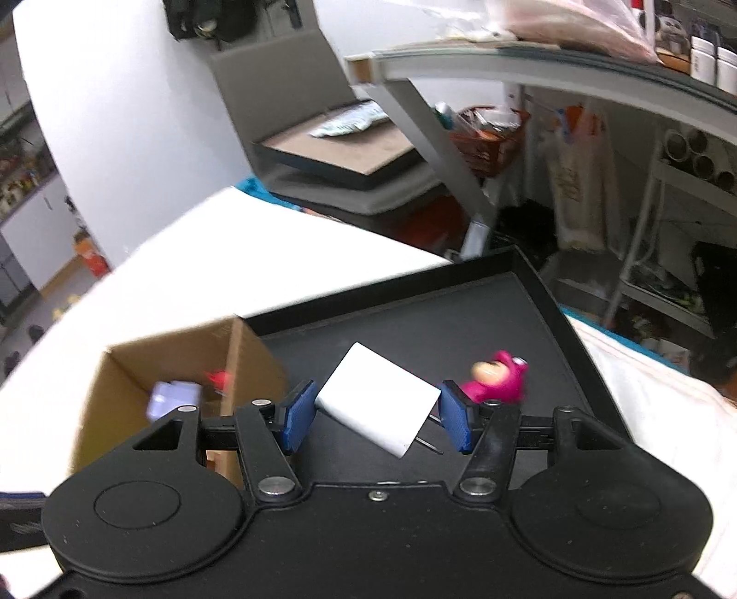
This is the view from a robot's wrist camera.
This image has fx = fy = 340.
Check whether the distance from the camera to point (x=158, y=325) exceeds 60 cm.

no

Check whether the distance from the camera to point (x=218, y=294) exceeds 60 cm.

no

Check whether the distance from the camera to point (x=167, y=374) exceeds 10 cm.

yes

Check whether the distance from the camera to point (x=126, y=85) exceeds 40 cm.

yes

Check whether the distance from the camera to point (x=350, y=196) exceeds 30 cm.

yes

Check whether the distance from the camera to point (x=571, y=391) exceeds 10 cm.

yes

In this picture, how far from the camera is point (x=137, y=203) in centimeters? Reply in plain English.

Somewhere near 118.2 cm.

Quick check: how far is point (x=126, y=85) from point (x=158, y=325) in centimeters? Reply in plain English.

I'd say 130.9 cm.

